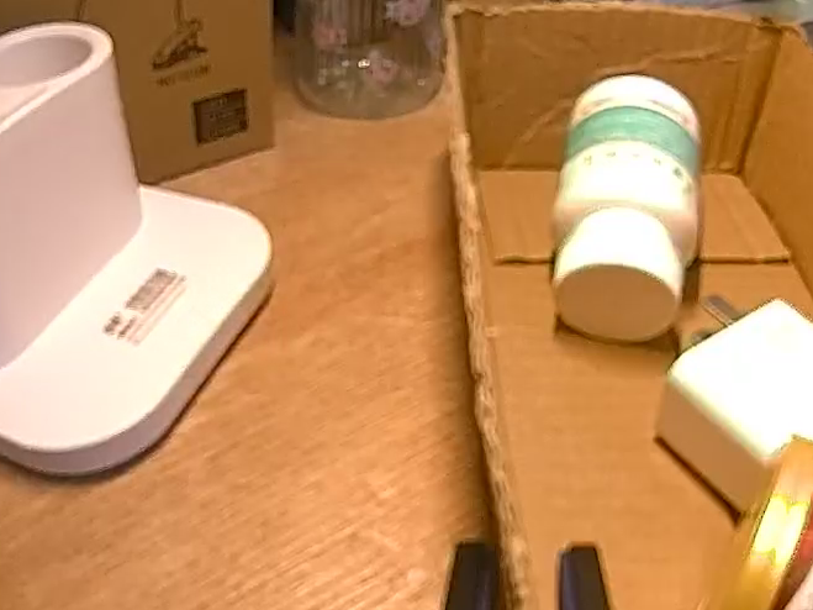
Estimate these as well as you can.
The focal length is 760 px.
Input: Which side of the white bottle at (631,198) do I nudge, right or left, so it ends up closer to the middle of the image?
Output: Right.
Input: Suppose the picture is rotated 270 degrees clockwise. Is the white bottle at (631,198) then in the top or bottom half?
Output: Top.
